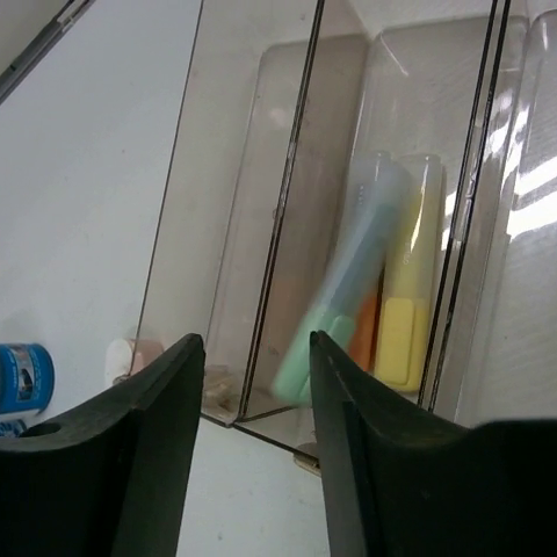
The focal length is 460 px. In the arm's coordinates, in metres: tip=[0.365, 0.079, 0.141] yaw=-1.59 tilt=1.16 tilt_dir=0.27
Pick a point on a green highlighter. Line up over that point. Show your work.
Green highlighter: pixel (356, 263)
Going straight down, the gripper lands at: (371, 351)
Gap right in the picture ≈ 0.000 m
Gap up in the picture ≈ 0.043 m
Picture right, in the arm's axes = (cos(yaw), sin(yaw)) = (cos(-1.59), sin(-1.59)) = (-0.019, -1.000)
Picture up, in the arm's axes = (-sin(yaw), cos(yaw)) = (1.000, -0.019)
Move = gap right × picture right + gap up × picture up = 0.000 × (-0.019, -1.000) + 0.043 × (1.000, -0.019) = (0.043, -0.001) m
New position = tip + move = (0.365, 0.079) + (0.043, -0.001) = (0.408, 0.078) m
Length of the move = √(0.043² + (-0.001)²) = 0.043 m
Already lined up (within 0.02 m)? 0.043 ≥ 0.02, so no
